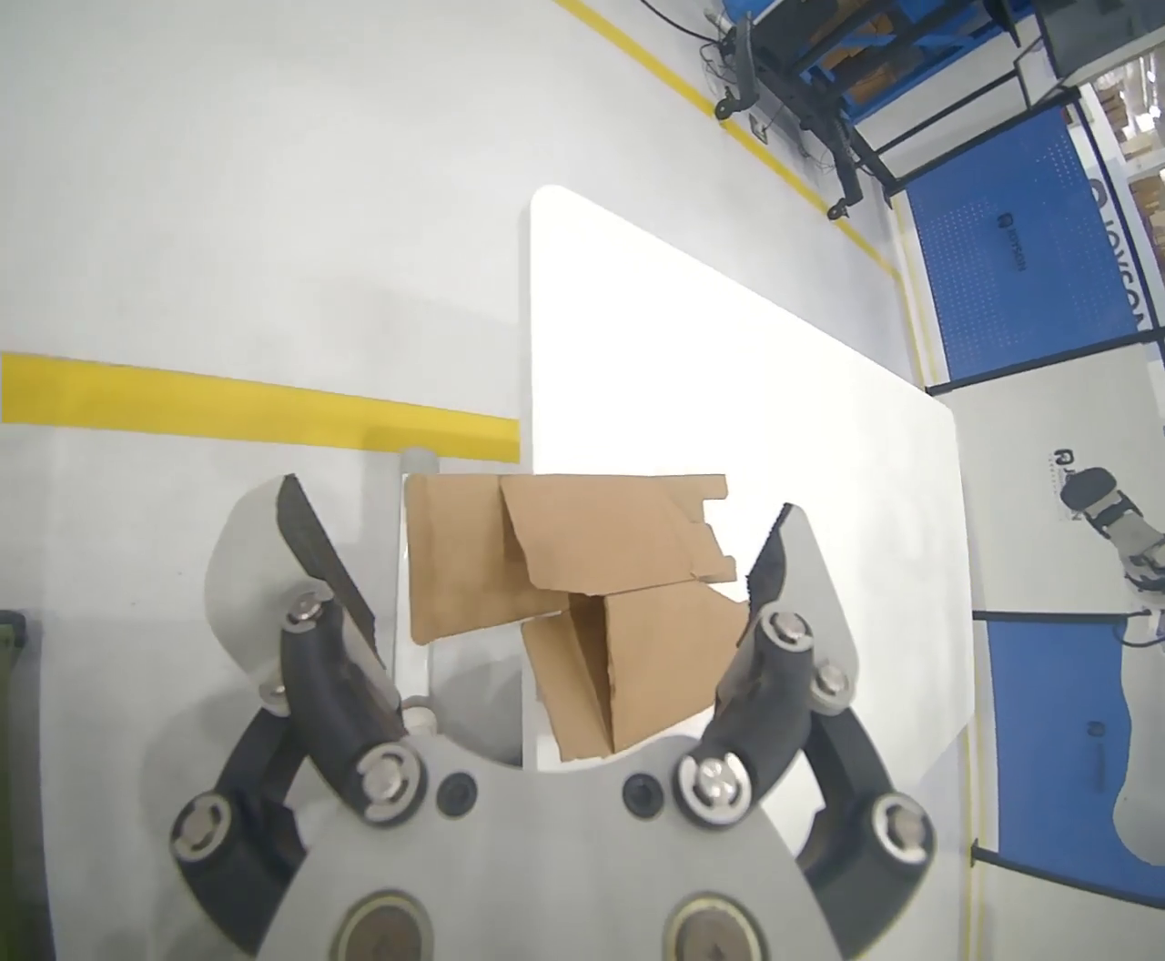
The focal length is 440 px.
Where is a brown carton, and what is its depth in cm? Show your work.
Pixel: (582, 565)
Edges: (576, 476), (576, 757)
Apparent size = 757 - 476 = 281 px
Actual size ≈ 15.4 cm
Depth = focal length × actual size / apparent size = 440 × 15.4 / 281 = 24.1 cm
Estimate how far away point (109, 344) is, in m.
0.593
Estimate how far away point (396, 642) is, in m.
0.735
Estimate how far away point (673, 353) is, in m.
0.341
